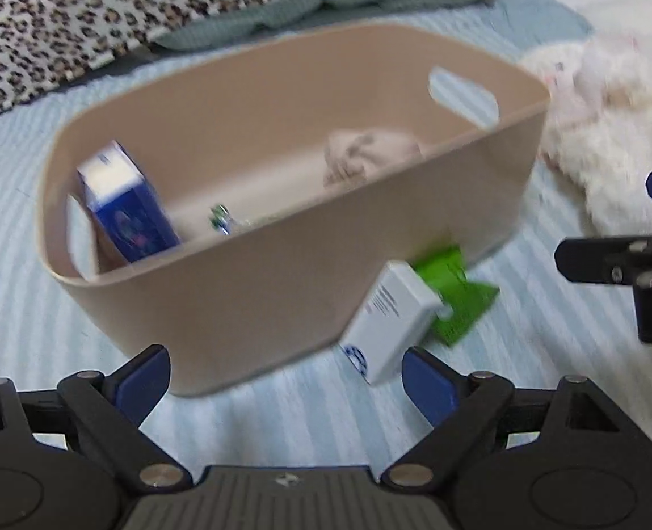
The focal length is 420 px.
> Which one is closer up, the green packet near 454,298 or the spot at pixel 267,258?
The spot at pixel 267,258 sits closer.
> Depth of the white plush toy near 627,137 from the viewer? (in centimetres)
It's roughly 25.7 centimetres from the lens.
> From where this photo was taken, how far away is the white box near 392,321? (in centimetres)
It's about 20.6 centimetres away.
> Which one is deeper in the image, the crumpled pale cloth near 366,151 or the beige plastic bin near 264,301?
The crumpled pale cloth is further away.
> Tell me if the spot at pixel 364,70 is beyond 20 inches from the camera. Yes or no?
no
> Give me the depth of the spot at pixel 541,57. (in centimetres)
Around 32.9 centimetres.
